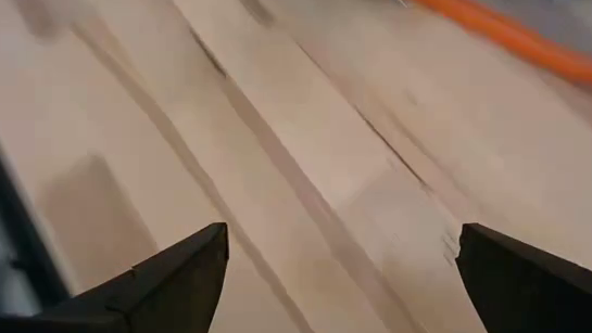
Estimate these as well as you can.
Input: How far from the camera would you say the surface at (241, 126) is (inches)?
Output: about 7.9 inches
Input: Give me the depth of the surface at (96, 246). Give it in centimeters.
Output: about 19.5 centimeters
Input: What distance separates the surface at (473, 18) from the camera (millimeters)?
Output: about 197 millimeters
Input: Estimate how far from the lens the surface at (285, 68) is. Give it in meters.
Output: about 0.208 meters
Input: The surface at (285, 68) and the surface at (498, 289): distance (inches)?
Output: about 6.4 inches
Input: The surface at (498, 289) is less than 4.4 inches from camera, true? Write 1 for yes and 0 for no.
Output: 1
